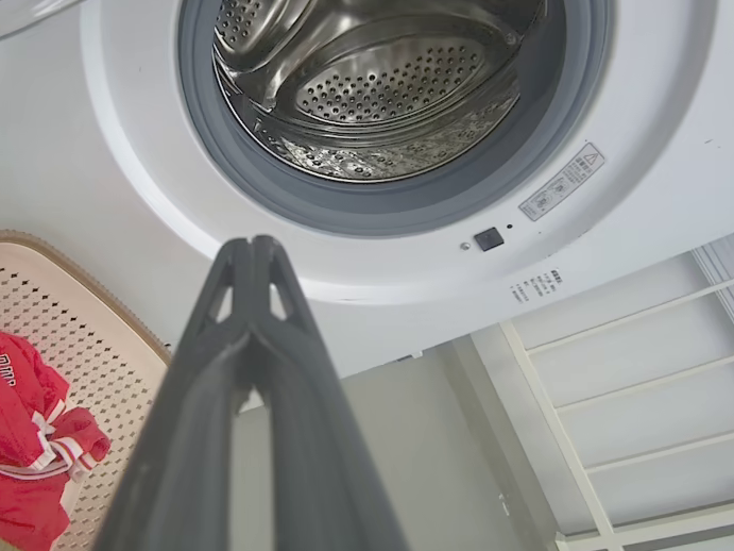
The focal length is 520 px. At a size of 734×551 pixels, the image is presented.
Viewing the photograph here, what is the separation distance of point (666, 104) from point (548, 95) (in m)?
0.09

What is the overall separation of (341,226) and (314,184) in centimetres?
5.1

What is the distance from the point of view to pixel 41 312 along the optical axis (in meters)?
0.50

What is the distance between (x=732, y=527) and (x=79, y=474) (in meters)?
2.10

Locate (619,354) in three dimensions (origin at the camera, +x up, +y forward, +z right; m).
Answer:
(-0.266, 2.017, 0.852)

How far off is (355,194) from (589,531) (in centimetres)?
194.1

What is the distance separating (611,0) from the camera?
0.40m

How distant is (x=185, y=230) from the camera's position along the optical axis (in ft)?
1.68

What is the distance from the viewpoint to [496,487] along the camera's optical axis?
1.80m

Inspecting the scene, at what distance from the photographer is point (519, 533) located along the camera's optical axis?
1.85m

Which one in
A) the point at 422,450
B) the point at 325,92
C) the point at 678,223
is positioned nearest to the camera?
the point at 678,223

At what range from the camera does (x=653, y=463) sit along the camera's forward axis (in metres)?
1.97

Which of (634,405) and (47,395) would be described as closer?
(47,395)

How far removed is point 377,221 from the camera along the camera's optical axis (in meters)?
0.53

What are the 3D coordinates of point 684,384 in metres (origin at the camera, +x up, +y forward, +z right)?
(-0.347, 1.938, 1.014)

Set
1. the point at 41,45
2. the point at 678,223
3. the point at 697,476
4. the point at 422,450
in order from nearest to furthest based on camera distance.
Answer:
the point at 41,45 < the point at 678,223 < the point at 422,450 < the point at 697,476

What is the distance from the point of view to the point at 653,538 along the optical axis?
6.470 ft

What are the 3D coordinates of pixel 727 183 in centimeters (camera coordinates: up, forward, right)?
(7.9, 48.9, 29.9)

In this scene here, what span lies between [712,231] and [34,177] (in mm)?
634

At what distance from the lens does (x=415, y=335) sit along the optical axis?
610 mm

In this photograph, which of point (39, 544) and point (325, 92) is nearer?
point (39, 544)

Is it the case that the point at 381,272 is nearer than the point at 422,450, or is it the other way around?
the point at 381,272

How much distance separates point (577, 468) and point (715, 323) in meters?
0.66
